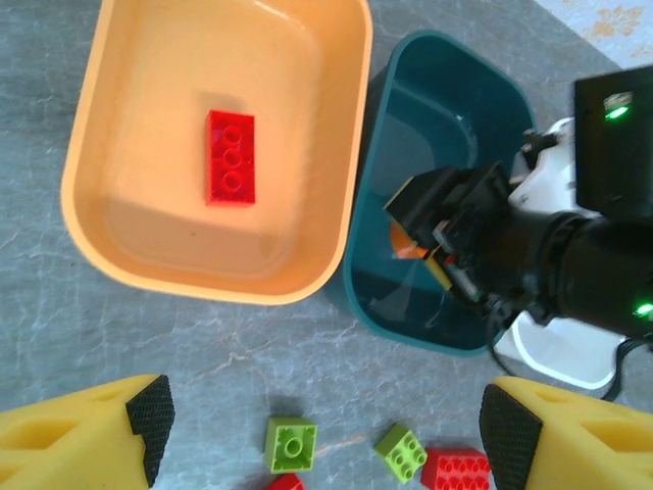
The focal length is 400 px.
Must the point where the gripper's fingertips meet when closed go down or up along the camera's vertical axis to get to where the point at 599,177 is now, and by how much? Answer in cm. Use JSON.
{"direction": "up", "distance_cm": 6.4}

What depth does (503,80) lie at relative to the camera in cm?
34.6

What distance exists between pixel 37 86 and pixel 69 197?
10.8cm

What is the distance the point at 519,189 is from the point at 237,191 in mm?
186

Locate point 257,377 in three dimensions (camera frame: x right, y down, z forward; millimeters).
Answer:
(-48, 99, 301)

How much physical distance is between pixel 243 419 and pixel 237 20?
11.85 inches

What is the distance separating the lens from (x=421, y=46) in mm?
321

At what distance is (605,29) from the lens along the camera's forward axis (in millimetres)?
497

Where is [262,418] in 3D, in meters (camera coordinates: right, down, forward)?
(-0.044, 0.129, 0.301)

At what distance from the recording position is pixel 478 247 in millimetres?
245

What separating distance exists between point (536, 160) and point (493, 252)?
0.08 metres

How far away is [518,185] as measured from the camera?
26.5 centimetres

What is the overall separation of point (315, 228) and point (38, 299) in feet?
0.60

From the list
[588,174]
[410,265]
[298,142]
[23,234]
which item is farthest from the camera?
[410,265]

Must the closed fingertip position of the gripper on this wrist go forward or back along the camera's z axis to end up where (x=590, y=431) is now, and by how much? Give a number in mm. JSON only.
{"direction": "back", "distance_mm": 25}

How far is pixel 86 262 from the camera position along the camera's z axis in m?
0.26

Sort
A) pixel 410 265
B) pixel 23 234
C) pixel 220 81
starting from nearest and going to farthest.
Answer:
pixel 23 234 < pixel 220 81 < pixel 410 265

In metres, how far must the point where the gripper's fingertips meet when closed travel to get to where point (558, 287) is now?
0.16

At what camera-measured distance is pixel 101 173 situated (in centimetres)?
25.6

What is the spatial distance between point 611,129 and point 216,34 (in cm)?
26.5

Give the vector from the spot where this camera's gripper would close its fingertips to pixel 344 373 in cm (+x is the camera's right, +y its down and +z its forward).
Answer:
(1.8, 7.1, 23.9)

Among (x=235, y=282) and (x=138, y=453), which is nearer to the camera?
(x=138, y=453)

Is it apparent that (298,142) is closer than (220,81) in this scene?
No

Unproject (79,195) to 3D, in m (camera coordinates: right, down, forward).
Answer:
(-0.129, -0.027, 0.212)

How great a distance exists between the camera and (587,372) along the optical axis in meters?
0.39

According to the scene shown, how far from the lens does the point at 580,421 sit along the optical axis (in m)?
0.07

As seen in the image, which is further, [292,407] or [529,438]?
[292,407]
